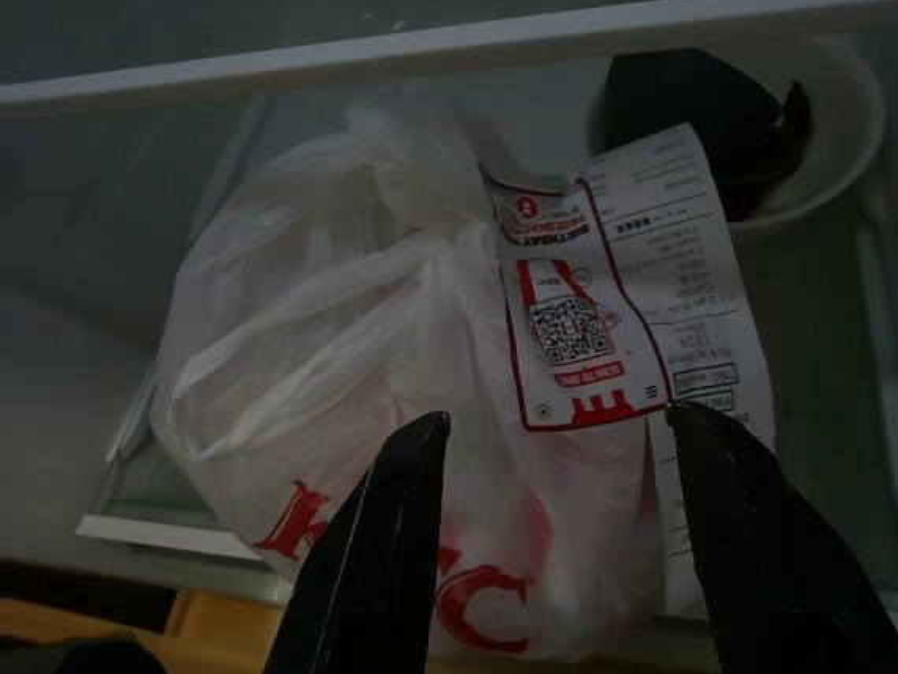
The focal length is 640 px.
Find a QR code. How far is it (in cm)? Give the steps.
Position in the image: (572, 334)
Edge pixels: (537, 338), (600, 320)
Apparent size = √((600 - 537)² + (338 - 320)²) = 66 px
Actual size ≈ 2.5 cm
Depth = focal length · actual size / apparent size = 640 · 2.5 / 66 = 24.2 cm
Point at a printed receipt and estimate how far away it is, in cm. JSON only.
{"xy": [627, 306], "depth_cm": 24.3}
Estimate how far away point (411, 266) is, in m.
0.24
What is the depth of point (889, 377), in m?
0.31
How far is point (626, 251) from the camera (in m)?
0.25
